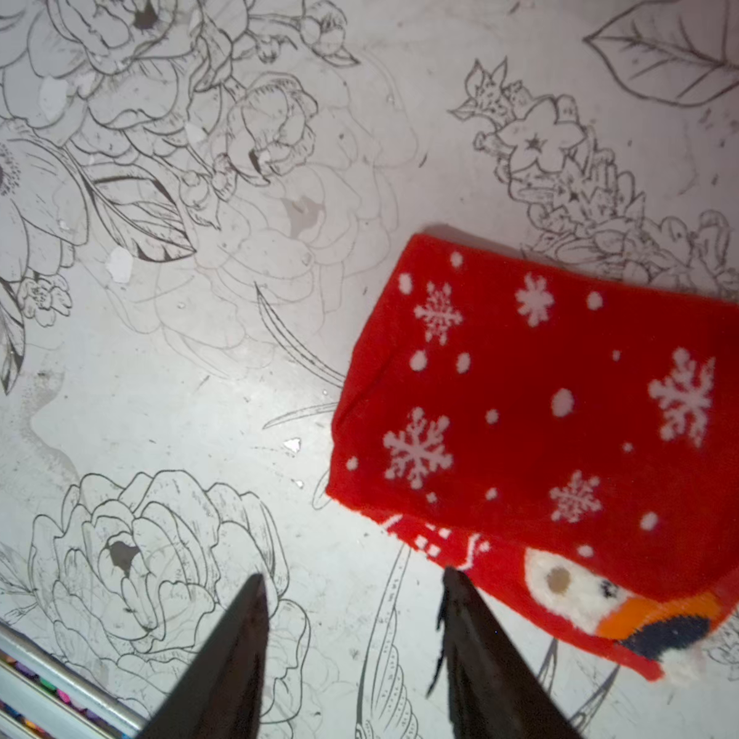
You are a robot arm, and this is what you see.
| the red snowflake sock at (569,422) L-R distance from jaws | Right 6.0 cm. |
| TCP to the red snowflake sock at (569,422) along tool axis | 3.6 cm. |
